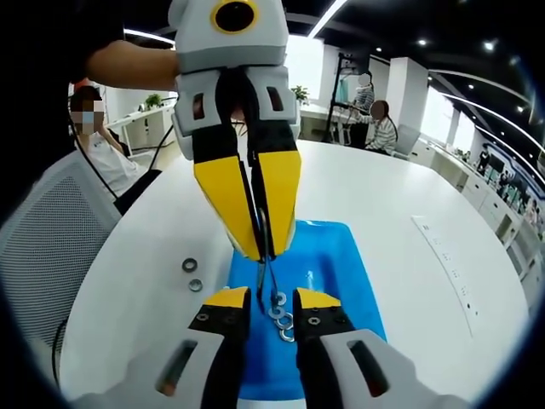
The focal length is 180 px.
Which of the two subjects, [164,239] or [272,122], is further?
[164,239]

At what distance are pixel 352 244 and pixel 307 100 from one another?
321.5cm

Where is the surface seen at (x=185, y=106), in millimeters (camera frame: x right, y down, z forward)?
(-52, -60, 84)

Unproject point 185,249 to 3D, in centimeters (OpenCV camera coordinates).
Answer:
(-11.5, 5.3, 21.0)

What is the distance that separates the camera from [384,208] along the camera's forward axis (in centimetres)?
32.7

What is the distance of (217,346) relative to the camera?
50 mm

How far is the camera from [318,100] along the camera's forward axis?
3.559m

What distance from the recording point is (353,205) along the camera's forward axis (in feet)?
1.063

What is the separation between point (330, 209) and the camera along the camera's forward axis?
0.308m

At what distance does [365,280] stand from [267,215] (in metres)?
0.120

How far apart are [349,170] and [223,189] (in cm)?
46.0

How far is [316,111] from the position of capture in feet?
6.497

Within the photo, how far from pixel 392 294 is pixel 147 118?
3845 millimetres

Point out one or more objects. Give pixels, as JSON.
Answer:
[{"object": "tweezers", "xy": [261, 290]}]

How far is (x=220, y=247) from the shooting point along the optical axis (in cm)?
22.1

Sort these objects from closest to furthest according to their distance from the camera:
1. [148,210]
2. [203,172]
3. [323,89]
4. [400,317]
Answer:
1. [203,172]
2. [400,317]
3. [148,210]
4. [323,89]

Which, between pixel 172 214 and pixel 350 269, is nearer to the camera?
pixel 350 269

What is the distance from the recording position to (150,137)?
2.670m
